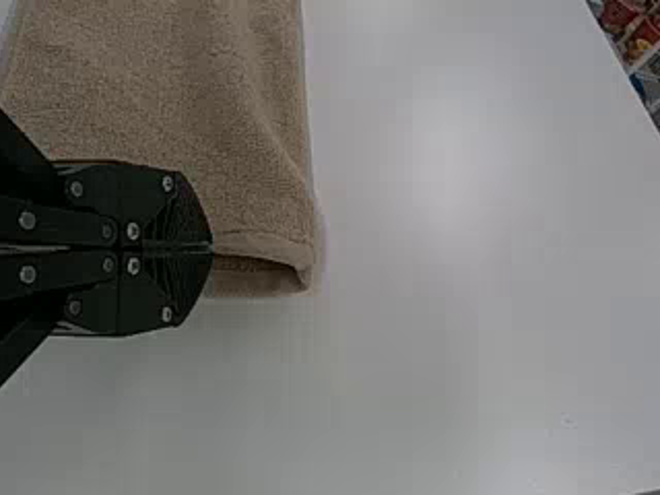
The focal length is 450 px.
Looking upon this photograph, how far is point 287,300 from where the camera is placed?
23.4 centimetres

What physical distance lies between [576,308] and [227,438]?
0.771 ft

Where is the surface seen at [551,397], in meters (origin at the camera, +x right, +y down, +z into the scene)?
(0.130, 0.088, 0.253)

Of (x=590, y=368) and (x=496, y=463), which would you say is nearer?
(x=496, y=463)

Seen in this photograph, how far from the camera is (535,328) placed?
10.74 inches

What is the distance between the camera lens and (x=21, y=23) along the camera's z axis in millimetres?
260

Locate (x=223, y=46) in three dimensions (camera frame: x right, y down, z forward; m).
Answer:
(-0.065, -0.124, 0.279)

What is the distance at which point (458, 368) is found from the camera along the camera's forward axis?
244 millimetres

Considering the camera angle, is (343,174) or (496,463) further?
(343,174)

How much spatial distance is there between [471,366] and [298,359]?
9.9cm

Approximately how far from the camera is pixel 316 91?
12.25 inches

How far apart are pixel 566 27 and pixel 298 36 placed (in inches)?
13.63

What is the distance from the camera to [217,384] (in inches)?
8.07

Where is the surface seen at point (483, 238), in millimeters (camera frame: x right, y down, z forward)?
(104, -6, 295)

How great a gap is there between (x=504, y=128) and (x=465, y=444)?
0.25 meters

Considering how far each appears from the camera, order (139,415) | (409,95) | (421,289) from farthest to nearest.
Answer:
1. (409,95)
2. (421,289)
3. (139,415)

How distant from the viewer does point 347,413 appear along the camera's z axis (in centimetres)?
21.6

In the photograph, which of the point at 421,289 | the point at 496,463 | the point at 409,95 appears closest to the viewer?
the point at 496,463

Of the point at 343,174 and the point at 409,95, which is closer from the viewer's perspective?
the point at 343,174

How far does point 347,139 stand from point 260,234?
0.11 meters

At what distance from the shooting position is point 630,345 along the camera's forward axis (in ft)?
0.95

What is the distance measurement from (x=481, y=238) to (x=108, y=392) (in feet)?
0.75

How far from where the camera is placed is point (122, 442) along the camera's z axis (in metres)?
0.18
